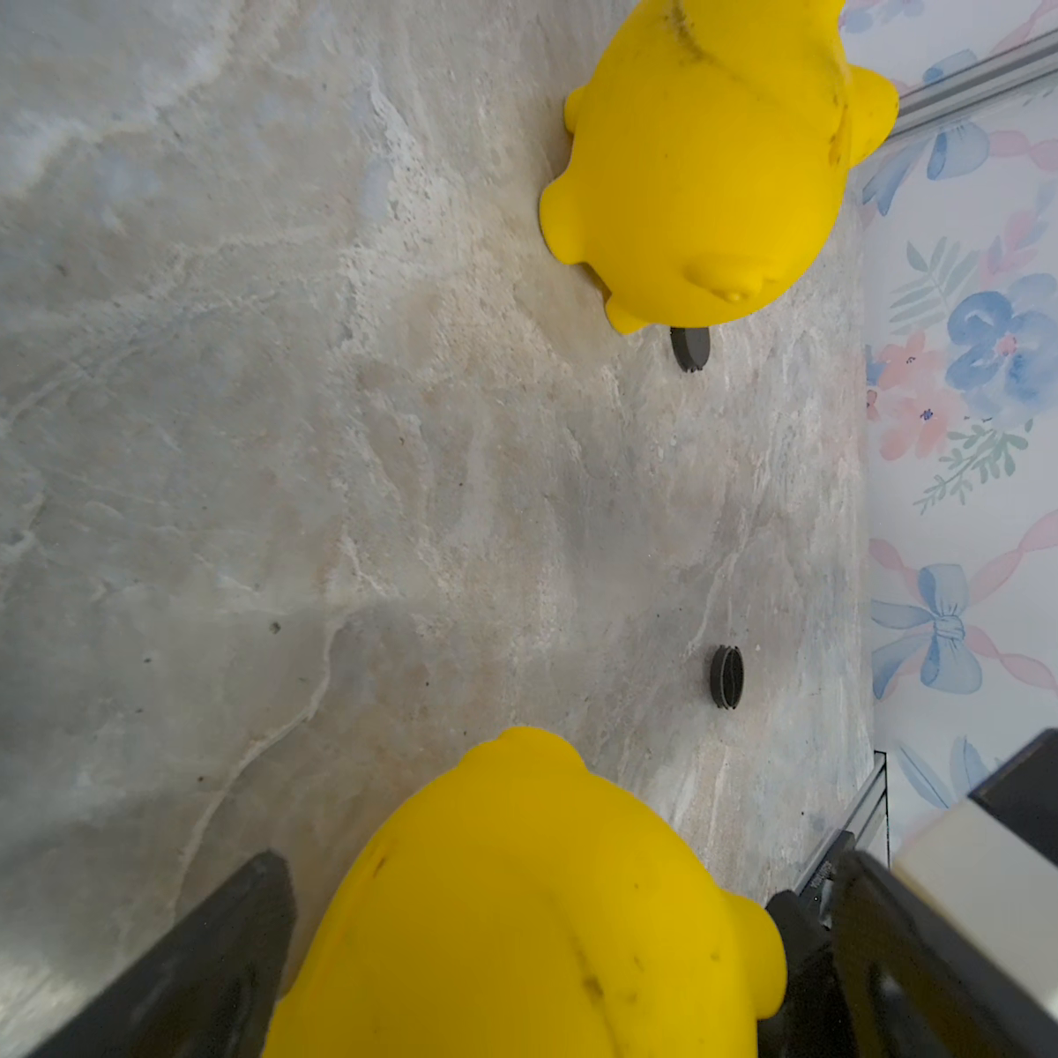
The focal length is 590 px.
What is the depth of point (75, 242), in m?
0.116
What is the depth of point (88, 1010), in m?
0.064
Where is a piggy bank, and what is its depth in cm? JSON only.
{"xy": [727, 119], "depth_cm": 18.1}
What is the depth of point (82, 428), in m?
0.116
